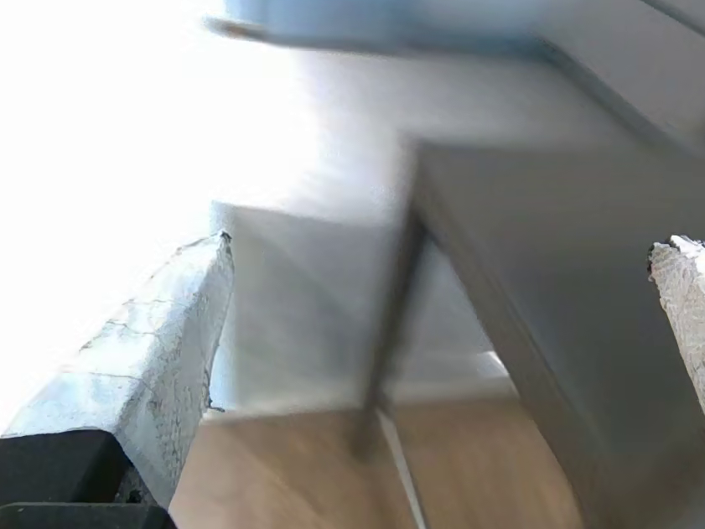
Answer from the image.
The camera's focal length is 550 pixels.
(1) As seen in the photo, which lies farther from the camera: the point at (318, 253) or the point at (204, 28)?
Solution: point at (204, 28)
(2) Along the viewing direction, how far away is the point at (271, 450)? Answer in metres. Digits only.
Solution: 0.87
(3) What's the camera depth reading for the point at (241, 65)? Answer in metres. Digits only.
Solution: 1.94
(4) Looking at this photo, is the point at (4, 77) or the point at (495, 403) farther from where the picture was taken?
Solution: point at (4, 77)
